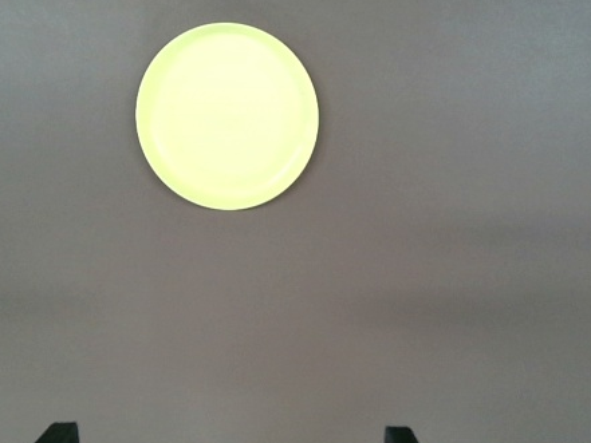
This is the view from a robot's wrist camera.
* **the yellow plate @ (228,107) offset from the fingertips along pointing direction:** 39.6 centimetres.
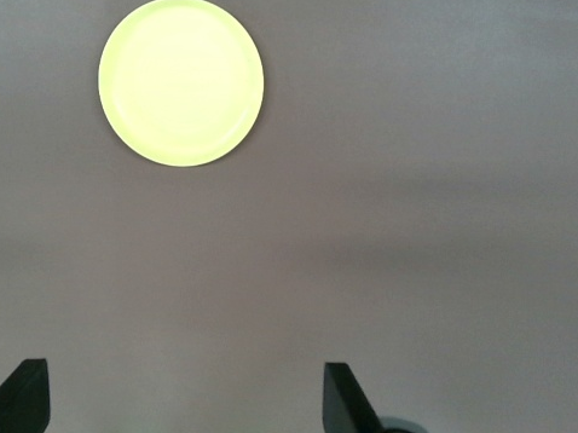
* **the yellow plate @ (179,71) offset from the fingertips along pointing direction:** 39.4 centimetres.
